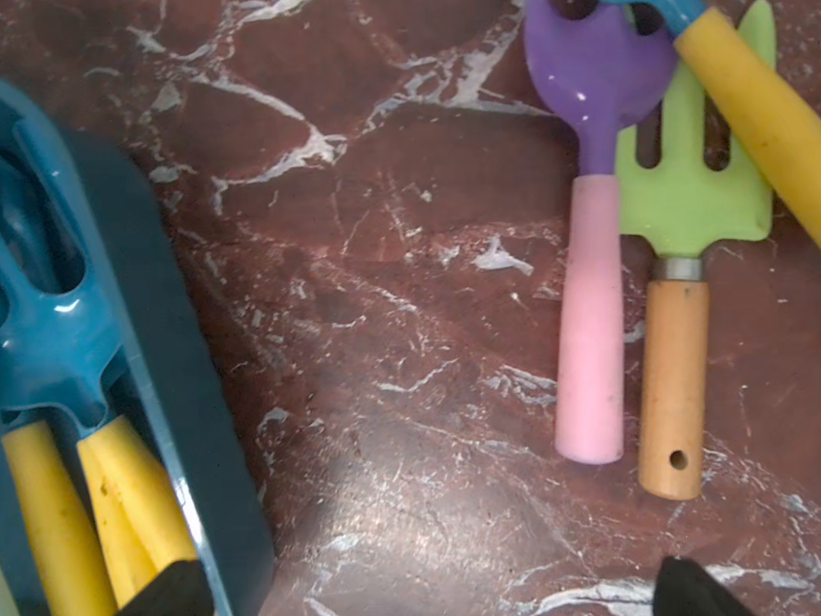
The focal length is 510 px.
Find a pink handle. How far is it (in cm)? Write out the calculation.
Pixel: (590, 337)
Endpoints: (561, 318), (622, 319)
Span in the image = √((622 − 561)² + (319 − 318)²) = 61 px
Actual span ≈ 2.3 cm
Depth = focal length × actual span / span in the image = 510 × 2.3 / 61 = 19.2 cm
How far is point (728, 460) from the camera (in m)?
0.22
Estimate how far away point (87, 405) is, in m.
0.21
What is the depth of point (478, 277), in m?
0.23
